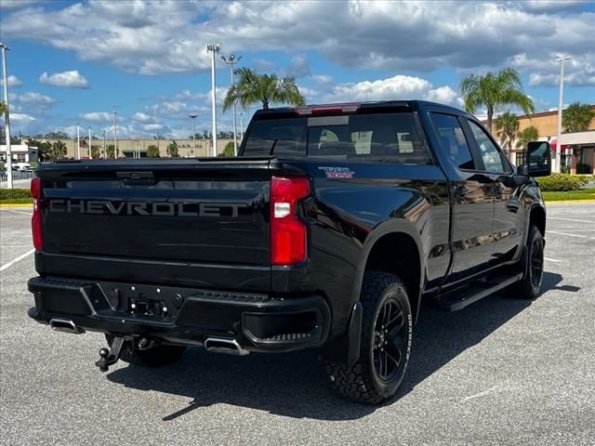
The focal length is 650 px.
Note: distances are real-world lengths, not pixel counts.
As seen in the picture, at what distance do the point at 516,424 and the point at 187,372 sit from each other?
2336 millimetres

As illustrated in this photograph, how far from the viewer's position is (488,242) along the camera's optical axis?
18.6ft

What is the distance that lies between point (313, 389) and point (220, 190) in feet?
5.65

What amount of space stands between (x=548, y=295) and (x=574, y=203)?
54.3ft

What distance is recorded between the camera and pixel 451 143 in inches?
208

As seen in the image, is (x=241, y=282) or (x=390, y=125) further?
(x=390, y=125)

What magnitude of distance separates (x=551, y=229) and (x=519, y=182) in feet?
27.3

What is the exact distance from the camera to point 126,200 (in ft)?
11.9

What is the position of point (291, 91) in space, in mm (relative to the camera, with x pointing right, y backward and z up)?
(-338, -36156, 7360)

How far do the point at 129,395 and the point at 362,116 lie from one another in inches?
107

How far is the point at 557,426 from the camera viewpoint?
147 inches

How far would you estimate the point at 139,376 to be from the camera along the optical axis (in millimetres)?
4715

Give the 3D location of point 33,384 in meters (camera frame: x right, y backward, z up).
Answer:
(-1.85, -4.53, -1.13)

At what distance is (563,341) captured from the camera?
546 centimetres

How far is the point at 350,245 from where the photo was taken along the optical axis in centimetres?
361

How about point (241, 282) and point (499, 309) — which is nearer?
point (241, 282)

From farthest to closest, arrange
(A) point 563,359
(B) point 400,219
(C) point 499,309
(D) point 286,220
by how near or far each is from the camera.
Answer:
(C) point 499,309 → (A) point 563,359 → (B) point 400,219 → (D) point 286,220

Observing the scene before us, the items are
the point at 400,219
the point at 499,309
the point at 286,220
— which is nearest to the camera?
the point at 286,220

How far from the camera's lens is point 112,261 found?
370 cm

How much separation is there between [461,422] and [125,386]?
2274 mm

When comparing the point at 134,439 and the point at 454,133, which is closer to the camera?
the point at 134,439

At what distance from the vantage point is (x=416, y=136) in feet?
16.2

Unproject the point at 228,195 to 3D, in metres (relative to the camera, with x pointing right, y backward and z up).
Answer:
(-0.36, -3.34, 0.14)
